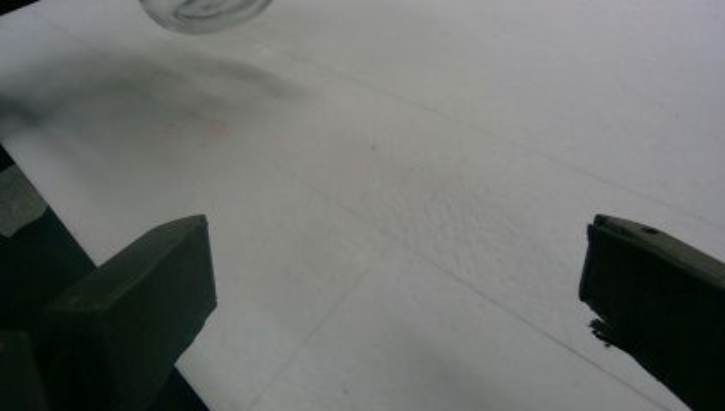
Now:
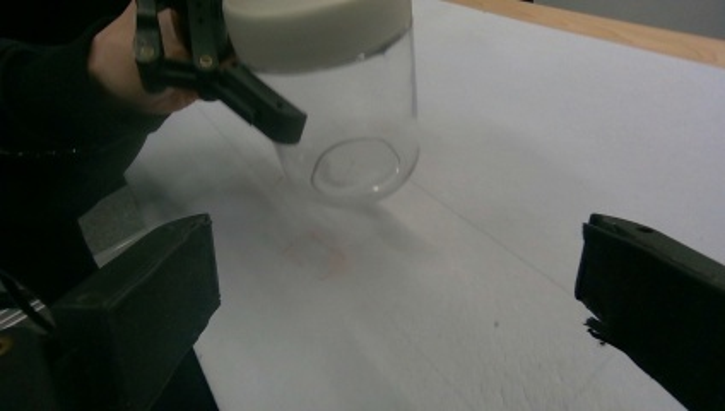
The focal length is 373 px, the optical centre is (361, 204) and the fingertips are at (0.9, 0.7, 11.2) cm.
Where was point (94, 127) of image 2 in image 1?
out of view
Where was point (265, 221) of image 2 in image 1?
[142, 109]
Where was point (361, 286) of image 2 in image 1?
[246, 143]
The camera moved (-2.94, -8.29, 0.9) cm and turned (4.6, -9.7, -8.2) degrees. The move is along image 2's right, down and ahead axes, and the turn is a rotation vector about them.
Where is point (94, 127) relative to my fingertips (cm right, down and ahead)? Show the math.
Same point in image 1: out of view, so can't triangulate
Depth by eye ~ 27.0 cm
Right of the camera ~ -19.5 cm
Down from the camera ~ -5.7 cm
From the fingertips = (right, down, depth) - fingertips = (-19.5, -5.7, 27.0) - (0.9, 0.7, 11.2) = (-20.4, -6.4, 15.8) cm
Would the fingertips close on that exact spot? no
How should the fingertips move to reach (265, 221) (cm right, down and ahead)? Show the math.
Same point in image 1: (142, 109)
Lens distortion: small
Without the rotation = (142, 109) rotated by (-4.6, 9.7, 8.2) degrees = (235, 123)
Shift in y = 123 - 221 = -98 px
Pixels from centre = 123 - 204 = -81 px
Depth = (focal length * move down - pixels from centre * move ahead) / shift = (373 * (-8.29) - (-81) * 0.9) / (-98) = (-3092.17 - (-72.9)) / (-98) = -3019.27 / (-98) = 30.8 cm
Right of the camera = (x - centre x) * depth / focal length = (265 - 361) * 30.8 / 373 = -7.9 cm
Down from the camera = (y - centre y) * depth / focal length = (221 - 204) * 30.8 / 373 = 1.4 cm
From the fingertips = (right, down, depth) - fingertips = (-7.9, 1.4, 30.8) - (0.9, 0.7, 11.2) = (-8.8, 0.7, 19.6) cm
Would the fingertips close on that exact spot? no
